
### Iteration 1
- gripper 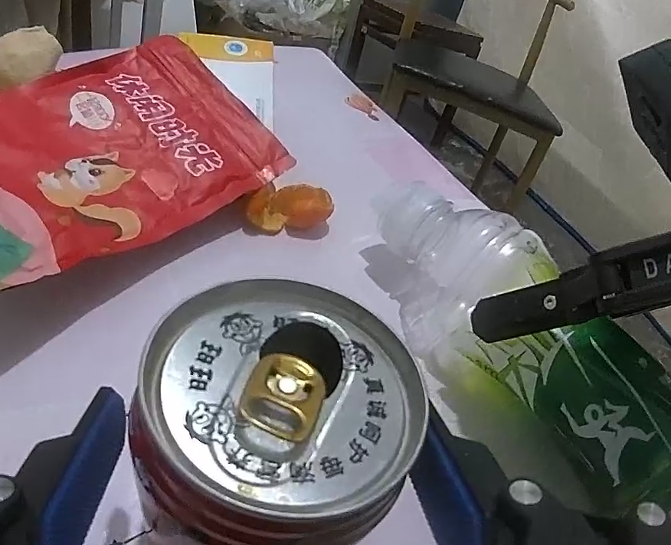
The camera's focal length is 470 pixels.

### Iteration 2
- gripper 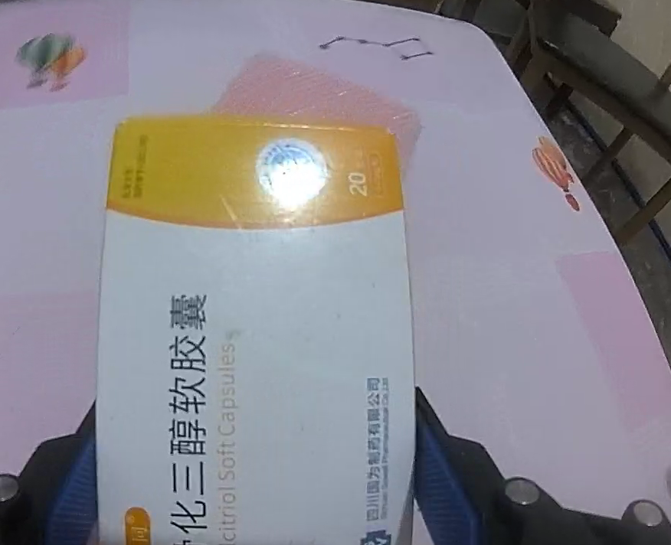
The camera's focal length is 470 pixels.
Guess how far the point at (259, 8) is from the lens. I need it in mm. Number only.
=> 265
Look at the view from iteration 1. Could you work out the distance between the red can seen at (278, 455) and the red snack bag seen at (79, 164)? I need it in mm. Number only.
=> 204
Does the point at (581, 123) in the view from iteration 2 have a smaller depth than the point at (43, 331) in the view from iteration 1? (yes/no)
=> No
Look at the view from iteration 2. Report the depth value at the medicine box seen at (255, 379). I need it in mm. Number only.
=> 95
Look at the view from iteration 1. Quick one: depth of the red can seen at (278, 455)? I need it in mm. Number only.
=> 83
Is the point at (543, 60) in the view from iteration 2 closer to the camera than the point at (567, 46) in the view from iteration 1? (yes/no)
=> Yes
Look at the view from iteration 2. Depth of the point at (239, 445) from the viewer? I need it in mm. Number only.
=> 91
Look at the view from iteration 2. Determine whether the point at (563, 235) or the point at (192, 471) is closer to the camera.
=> point at (192, 471)
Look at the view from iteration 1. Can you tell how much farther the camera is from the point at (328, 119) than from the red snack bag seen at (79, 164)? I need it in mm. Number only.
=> 189
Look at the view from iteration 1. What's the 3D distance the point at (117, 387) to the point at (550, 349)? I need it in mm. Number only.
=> 187
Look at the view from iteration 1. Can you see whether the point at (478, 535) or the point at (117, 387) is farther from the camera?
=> point at (117, 387)
